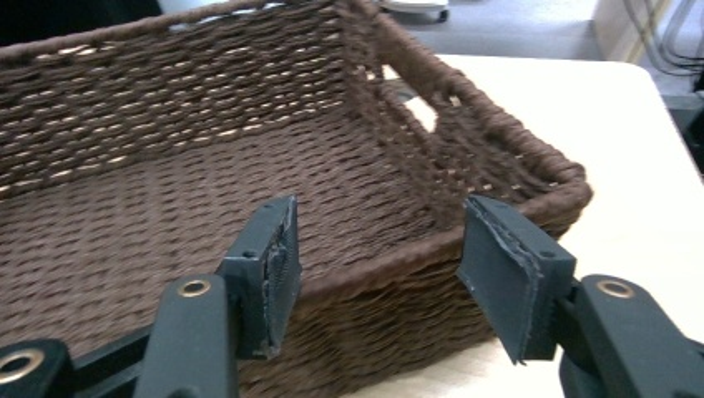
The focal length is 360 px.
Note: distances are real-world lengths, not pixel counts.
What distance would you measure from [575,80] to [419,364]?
0.331 m

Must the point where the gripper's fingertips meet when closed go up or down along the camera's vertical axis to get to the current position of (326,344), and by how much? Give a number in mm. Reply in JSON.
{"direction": "down", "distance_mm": 58}

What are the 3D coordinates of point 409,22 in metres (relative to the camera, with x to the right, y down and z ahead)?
(0.291, -0.888, 1.809)

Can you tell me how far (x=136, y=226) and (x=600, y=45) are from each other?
1.855 m

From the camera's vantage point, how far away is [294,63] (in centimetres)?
32.3

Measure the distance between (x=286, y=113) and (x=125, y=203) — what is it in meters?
0.157

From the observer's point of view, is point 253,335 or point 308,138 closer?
point 253,335

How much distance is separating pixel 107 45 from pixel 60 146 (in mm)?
96

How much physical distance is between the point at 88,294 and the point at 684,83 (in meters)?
1.843

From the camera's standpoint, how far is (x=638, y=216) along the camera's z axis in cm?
25.2

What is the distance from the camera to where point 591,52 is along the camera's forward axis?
4.882 feet

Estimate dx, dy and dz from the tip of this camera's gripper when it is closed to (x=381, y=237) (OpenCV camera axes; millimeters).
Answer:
(12, 21, 142)

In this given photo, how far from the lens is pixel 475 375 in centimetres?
19.5

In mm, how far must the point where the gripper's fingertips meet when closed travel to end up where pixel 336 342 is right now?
77

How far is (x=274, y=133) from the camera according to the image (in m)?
0.338

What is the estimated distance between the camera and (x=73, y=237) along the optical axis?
27.4 centimetres

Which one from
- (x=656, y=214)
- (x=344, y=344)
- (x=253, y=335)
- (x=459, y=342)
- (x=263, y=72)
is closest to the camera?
(x=253, y=335)

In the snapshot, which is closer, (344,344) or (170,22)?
(344,344)

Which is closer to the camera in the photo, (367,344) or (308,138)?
(367,344)

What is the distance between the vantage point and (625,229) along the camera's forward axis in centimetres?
24.7

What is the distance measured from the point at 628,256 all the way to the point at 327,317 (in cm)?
21.1

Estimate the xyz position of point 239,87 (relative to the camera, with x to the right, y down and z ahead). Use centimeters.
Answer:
(-9.9, -9.9, 32.0)

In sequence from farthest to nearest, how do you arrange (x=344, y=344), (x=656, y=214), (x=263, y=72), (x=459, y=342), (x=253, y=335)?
1. (x=263, y=72)
2. (x=656, y=214)
3. (x=459, y=342)
4. (x=344, y=344)
5. (x=253, y=335)

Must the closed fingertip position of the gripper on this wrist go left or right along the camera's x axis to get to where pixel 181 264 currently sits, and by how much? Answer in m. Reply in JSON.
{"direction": "left", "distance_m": 0.127}

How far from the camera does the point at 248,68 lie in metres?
0.313

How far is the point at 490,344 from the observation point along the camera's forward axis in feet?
0.674

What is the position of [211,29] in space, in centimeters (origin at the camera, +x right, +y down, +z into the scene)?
(-11.3, -13.7, 29.0)
